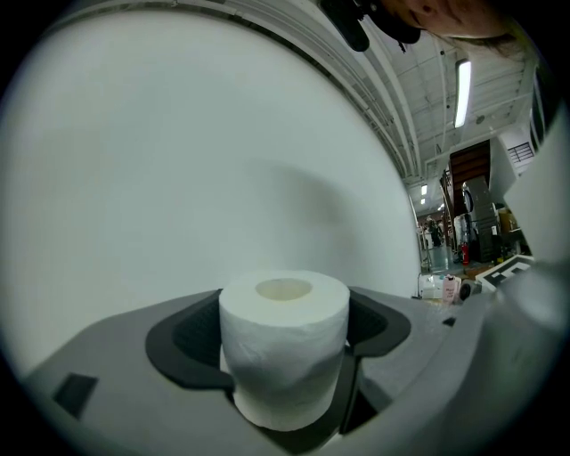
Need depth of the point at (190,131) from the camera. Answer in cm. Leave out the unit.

16.3

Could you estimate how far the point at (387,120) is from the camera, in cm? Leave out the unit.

110.8

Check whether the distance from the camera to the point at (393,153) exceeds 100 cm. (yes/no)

Yes

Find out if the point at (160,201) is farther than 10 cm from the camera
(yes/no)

Yes

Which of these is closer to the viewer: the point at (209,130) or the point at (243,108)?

point at (209,130)

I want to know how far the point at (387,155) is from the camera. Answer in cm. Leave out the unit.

140.1

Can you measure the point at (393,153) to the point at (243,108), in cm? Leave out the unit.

262.2

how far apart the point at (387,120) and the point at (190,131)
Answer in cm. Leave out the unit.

201.0

